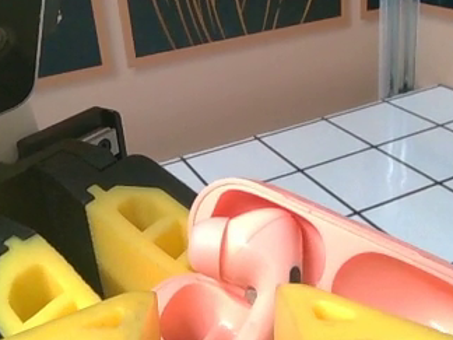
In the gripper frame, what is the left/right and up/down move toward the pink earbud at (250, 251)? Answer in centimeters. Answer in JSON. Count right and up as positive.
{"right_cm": 0.7, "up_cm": 0.6}
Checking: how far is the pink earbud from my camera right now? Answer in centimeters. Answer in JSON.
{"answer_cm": 9.9}
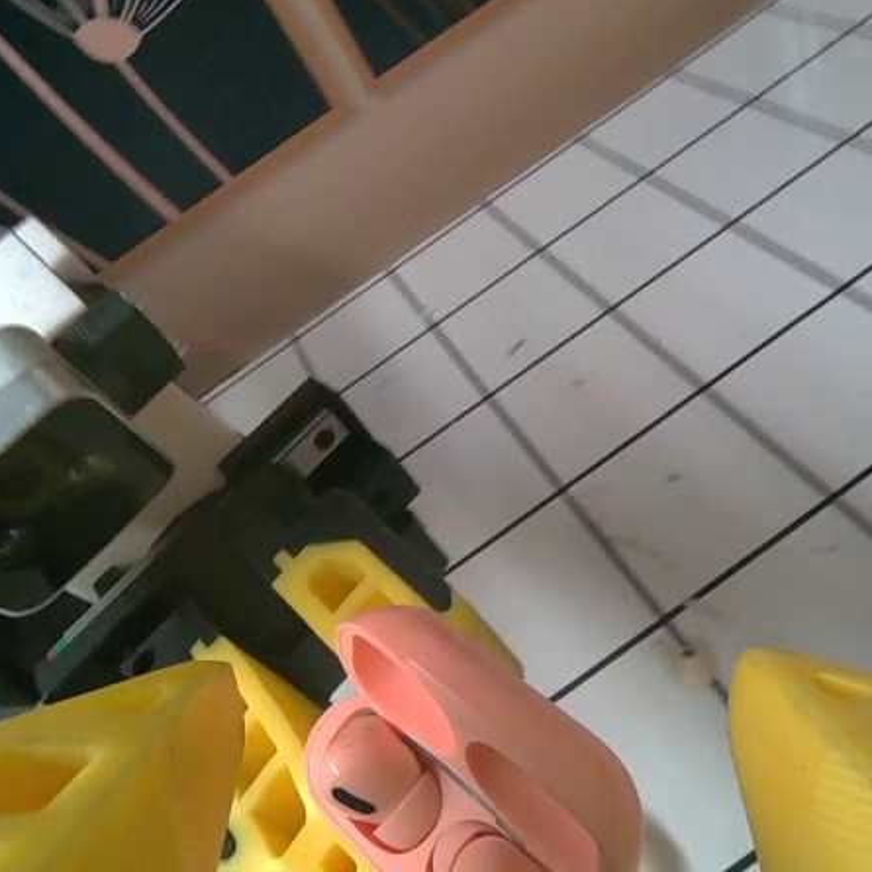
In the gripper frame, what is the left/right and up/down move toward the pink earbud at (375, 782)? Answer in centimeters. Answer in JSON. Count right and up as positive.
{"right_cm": -1.6, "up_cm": -3.5}
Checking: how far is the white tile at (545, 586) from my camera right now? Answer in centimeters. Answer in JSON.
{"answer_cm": 40.8}
